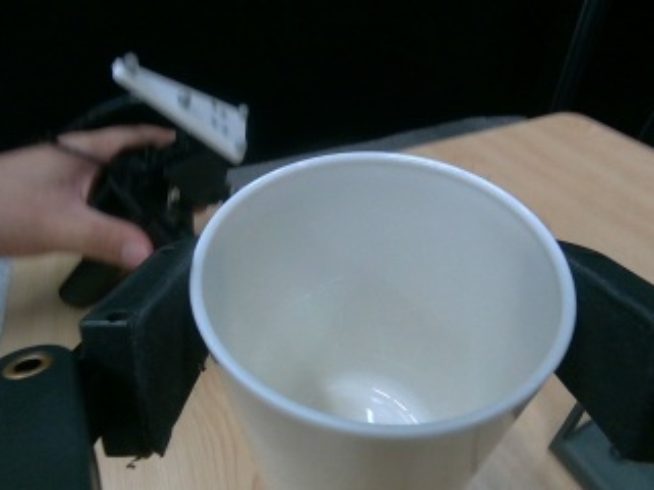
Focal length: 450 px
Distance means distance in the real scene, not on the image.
1. what is distance between point (419, 382) and point (516, 429)
They're about 13.0 cm apart.
2. What's the range from the camera to point (534, 446)?
Roughly 22.7 cm from the viewpoint.
3. What depth would a depth sensor at the camera report for point (37, 158)?
Around 23.6 cm.
4. Tell me: point (370, 311) or point (516, 429), which is nearer the camera?
Point (370, 311) is closest.
5. What's the depth to point (197, 41)?
That's 83.6 cm.
6. what is distance of point (419, 382) to the camera
I'd say 14.0 cm.
7. If I drew a straight line from point (426, 113) to point (534, 446), how long would it be?
Somewhere around 112.1 cm.
8. Please report the distance between the lens and point (426, 113).
123.1 cm.
